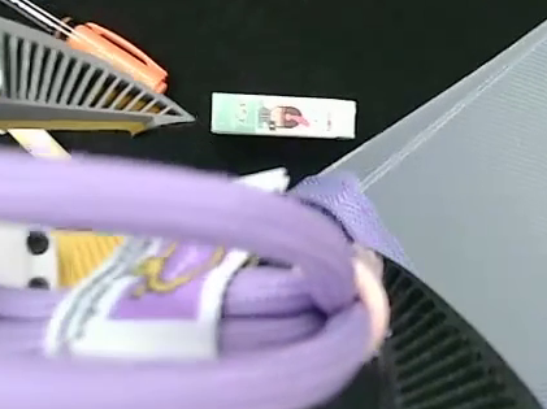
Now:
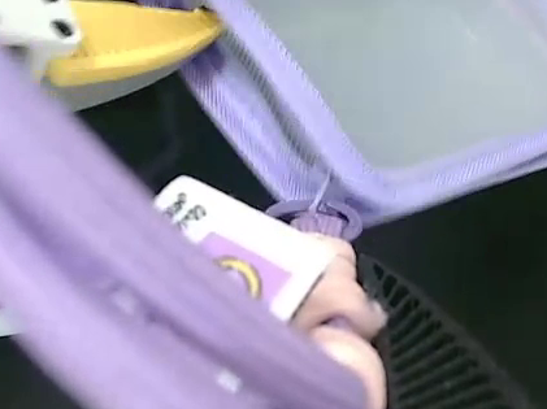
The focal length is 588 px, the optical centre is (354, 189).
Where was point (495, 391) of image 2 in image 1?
on the gripper
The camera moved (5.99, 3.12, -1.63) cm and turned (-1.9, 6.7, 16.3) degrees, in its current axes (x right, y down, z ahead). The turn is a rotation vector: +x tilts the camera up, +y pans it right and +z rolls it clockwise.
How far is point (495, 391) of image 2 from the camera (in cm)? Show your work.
In image 1: it moves with the camera, so can't triangulate
Estimated depth ≈ 9.1 cm
